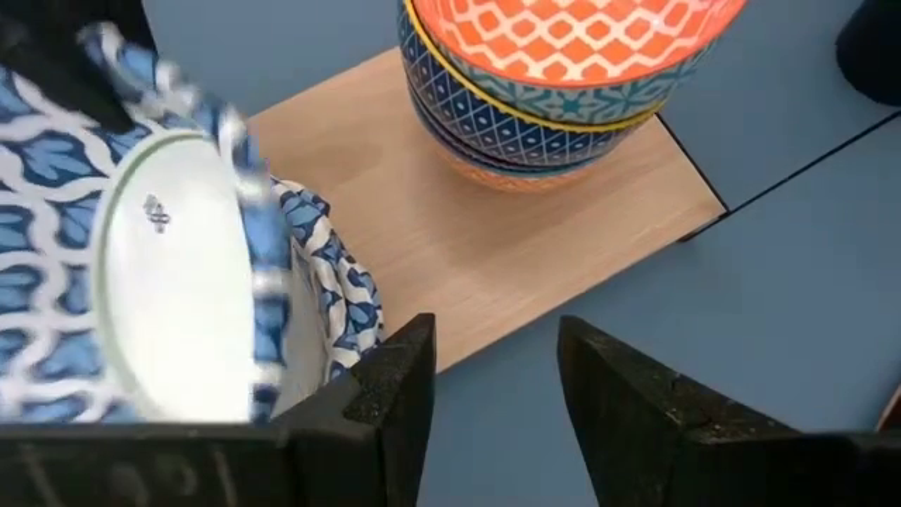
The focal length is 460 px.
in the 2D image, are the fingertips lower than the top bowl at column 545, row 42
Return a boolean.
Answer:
True
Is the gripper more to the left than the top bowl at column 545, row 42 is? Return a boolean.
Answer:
True
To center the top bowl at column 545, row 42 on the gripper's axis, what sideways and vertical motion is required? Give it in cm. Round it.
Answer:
right by 2, up by 7
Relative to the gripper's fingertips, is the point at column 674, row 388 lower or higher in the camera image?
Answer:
Lower
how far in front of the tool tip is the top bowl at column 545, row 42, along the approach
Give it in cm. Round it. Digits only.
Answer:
6
